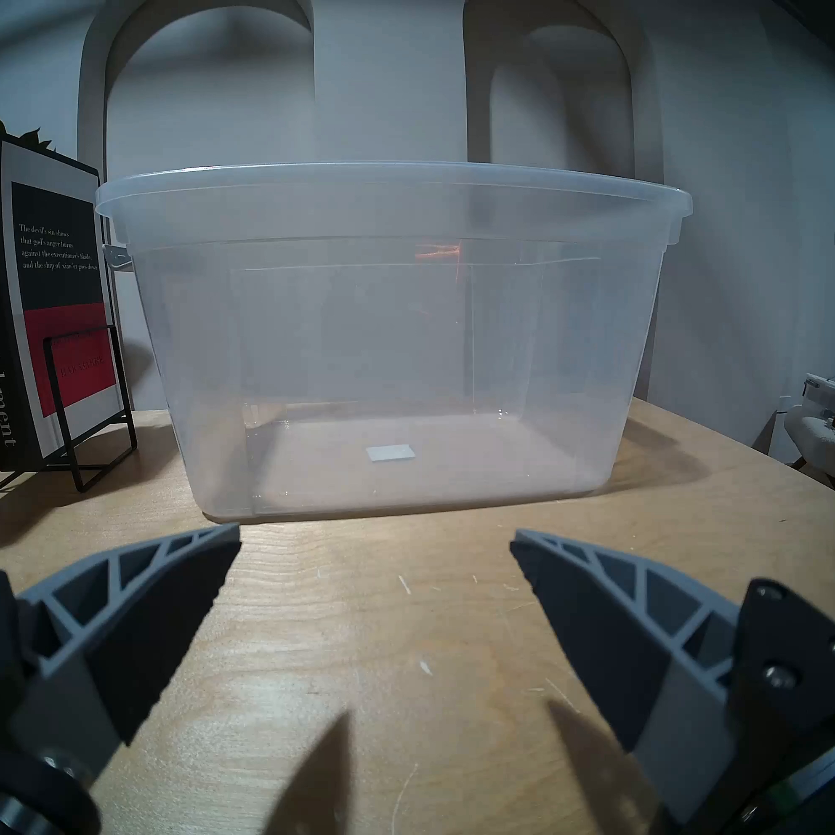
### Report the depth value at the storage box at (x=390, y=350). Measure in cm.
25.4 cm

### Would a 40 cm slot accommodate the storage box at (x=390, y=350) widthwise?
yes

